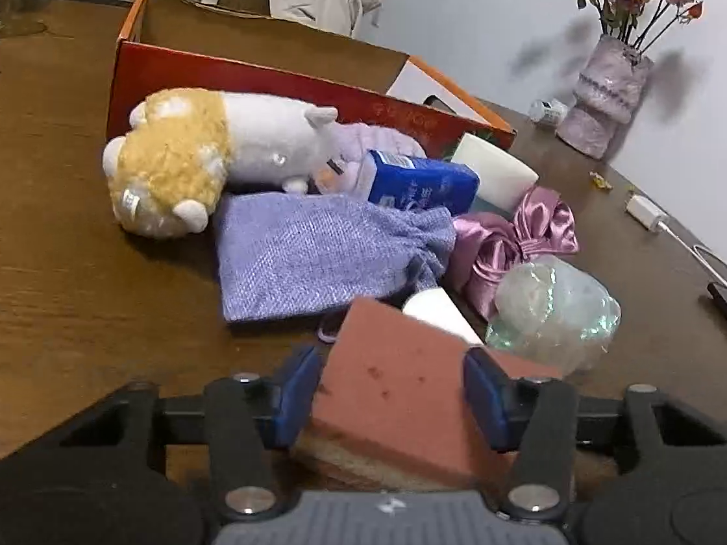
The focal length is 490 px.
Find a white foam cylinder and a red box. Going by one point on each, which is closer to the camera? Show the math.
White foam cylinder: at (505, 179), depth ≈ 31.5 cm
Red box: at (347, 67), depth ≈ 53.8 cm
Comparison: 31.5 < 53.8
Closer: white foam cylinder
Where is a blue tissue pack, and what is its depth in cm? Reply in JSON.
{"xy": [401, 182], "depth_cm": 27.5}
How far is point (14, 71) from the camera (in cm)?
30.0
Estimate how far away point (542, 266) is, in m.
0.219
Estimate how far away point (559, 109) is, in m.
0.961
